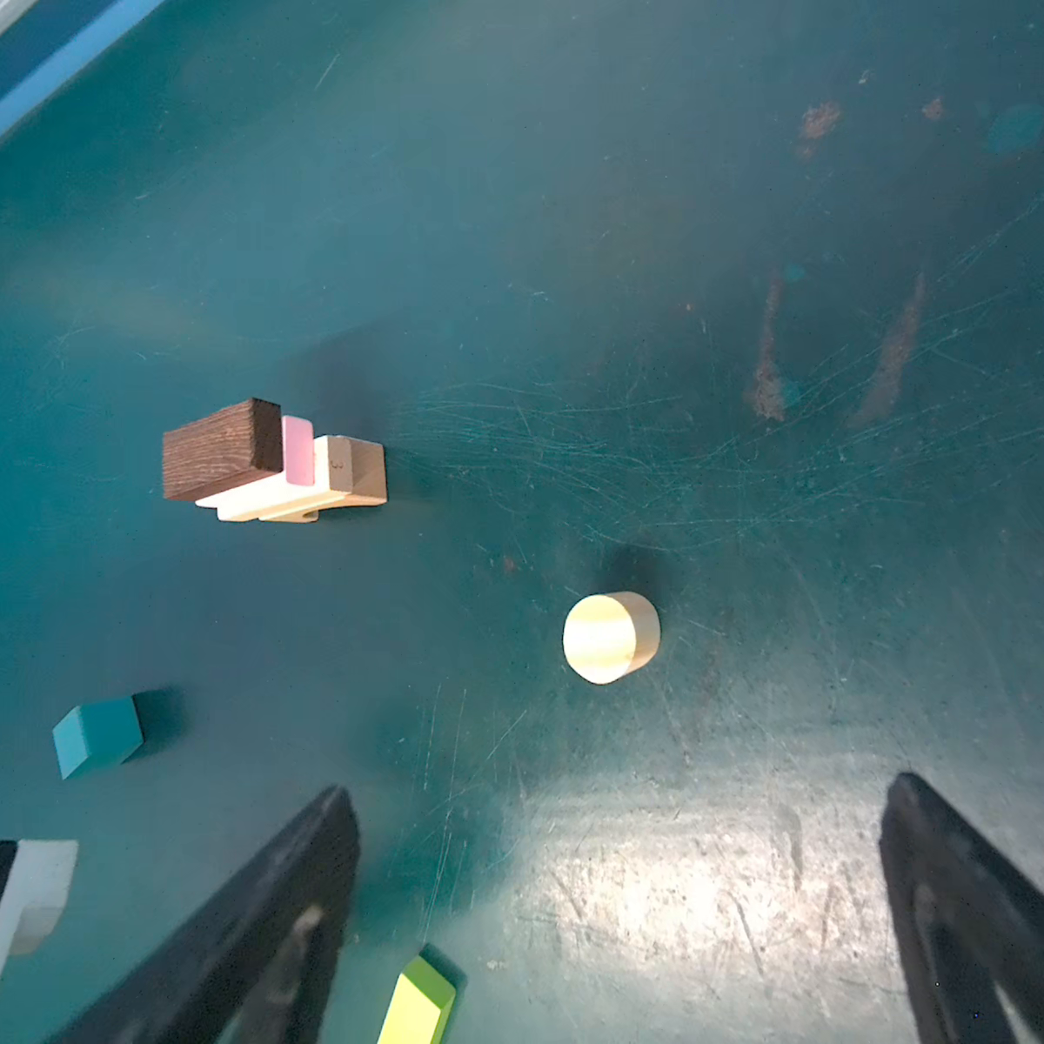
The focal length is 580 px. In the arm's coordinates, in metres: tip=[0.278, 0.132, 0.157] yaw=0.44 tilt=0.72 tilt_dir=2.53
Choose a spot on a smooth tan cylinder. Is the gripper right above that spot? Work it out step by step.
Smooth tan cylinder: pixel (612, 628)
Where the gripper would land: (748, 670)
Gap right in the image ≈ -0.044 m
Gap up in the image ≈ 0.016 m
Image right, in the arm's axes = (cos(yaw), sin(yaw)) = (cos(0.44), sin(0.44)) = (0.905, 0.426)
Image up, in the arm's axes = (-sin(yaw), cos(yaw)) = (-0.426, 0.905)
Move = gap right * image right + gap up * image up = -0.044 * (0.905, 0.426) + 0.016 * (-0.426, 0.905) = (-0.047, -0.004) m
Target = tip + move = (0.278, 0.132) + (-0.047, -0.004) = (0.231, 0.128) m
Distance to move = sqrt((-0.047)^2 + (-0.004)^2) = 0.047 m
Lined up (within 0.02 m)? 0.047 >= 0.02, so no
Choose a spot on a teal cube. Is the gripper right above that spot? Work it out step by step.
Teal cube: pixel (97, 737)
Where the gripper would land: (748, 670)
Gap right in the image ≈ -0.377 m
Gap up in the image ≈ -0.056 m
Image right, in the arm's axes = (cos(yaw), sin(yaw)) = (cos(0.44), sin(0.44)) = (0.905, 0.426)
Image up, in the arm's axes = (-sin(yaw), cos(yaw)) = (-0.426, 0.905)
Move = gap right * image right + gap up * image up = -0.377 * (0.905, 0.426) + (-0.056) * (-0.426, 0.905) = (-0.317, -0.211) m
Target = tip + move = (0.278, 0.132) + (-0.317, -0.211) = (-0.039, -0.079) m
Distance to move = sqrt((-0.317)^2 + (-0.211)^2) = 0.381 m
Lined up (within 0.02 m)? 0.381 >= 0.02, so no
